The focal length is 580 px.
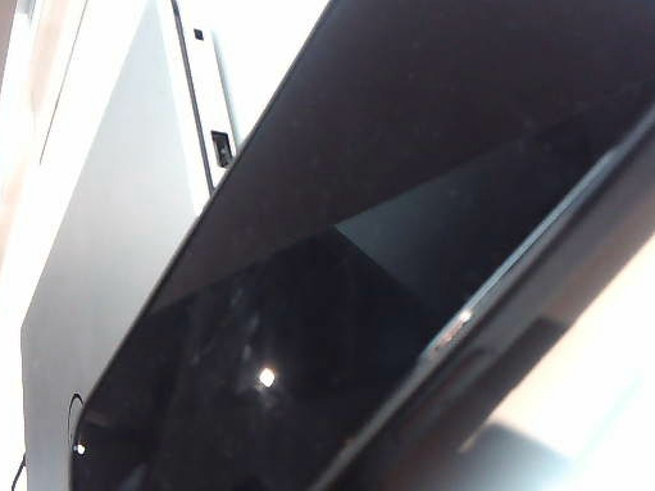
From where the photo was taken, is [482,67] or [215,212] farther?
[215,212]

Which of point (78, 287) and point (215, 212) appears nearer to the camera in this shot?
point (215, 212)

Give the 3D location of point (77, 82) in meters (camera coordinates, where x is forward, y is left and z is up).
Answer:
(0.371, 0.160, 0.104)

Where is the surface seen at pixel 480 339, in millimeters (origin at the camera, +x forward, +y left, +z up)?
(82, -21, -13)

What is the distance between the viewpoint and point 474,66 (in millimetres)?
89

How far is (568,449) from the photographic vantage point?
86 mm

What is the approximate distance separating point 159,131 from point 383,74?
10.1 centimetres

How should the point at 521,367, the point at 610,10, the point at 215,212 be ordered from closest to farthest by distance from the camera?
the point at 610,10
the point at 521,367
the point at 215,212

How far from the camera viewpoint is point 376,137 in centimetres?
10.2

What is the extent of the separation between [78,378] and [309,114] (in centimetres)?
20.2

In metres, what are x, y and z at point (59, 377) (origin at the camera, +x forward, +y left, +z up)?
(0.298, 0.140, -0.069)

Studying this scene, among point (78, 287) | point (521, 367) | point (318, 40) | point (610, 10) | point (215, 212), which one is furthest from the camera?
point (78, 287)

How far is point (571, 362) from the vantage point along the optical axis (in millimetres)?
87

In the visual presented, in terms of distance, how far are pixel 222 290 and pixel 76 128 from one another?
0.948 feet

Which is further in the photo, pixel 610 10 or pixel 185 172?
pixel 185 172

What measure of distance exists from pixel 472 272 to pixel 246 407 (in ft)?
0.189

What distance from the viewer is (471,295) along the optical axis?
8.1cm

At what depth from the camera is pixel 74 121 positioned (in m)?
0.376

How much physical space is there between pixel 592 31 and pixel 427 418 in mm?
58

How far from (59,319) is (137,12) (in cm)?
15.9

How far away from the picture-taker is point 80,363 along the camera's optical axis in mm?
261

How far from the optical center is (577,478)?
8.5cm

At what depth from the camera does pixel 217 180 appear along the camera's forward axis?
0.551 feet
